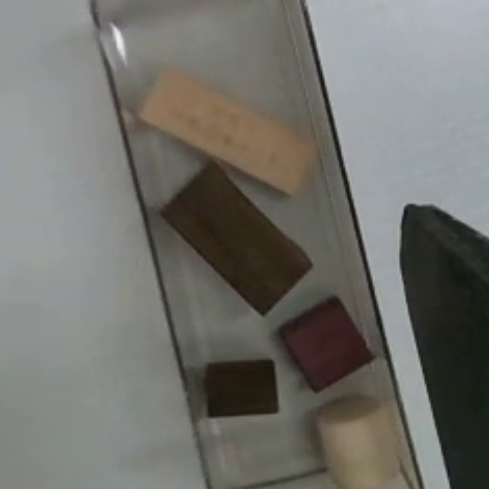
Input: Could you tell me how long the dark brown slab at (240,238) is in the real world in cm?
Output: 6.1
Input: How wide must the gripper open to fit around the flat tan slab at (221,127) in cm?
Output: 2.8
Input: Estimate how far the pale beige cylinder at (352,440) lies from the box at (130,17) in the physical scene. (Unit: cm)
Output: 20.5
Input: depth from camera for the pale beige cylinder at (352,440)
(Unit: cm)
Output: 33.6
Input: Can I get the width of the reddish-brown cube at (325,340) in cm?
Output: 2.9
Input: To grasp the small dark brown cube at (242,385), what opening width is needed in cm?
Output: 3.1
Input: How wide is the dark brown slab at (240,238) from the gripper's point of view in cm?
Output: 3.1
